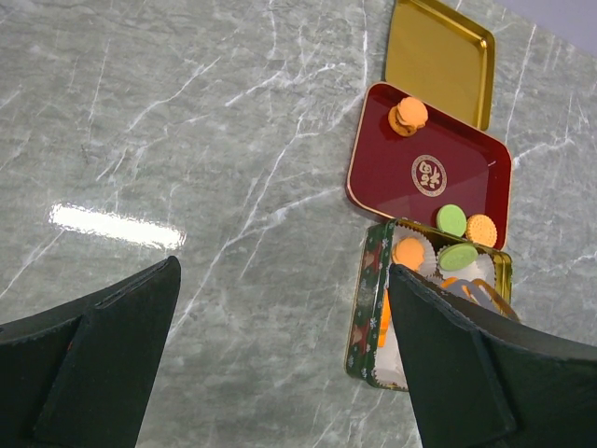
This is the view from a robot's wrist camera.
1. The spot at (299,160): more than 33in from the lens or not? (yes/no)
no
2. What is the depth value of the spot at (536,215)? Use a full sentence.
Relative to the camera, the spot at (536,215) sits at a depth of 53.3cm.
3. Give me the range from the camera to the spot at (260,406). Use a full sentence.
In camera coordinates, the spot at (260,406) has a depth of 35.0cm.
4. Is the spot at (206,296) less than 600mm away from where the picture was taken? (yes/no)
yes
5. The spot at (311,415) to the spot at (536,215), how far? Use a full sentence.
In the real scene, the spot at (311,415) and the spot at (536,215) are separated by 43.2cm, point to point.
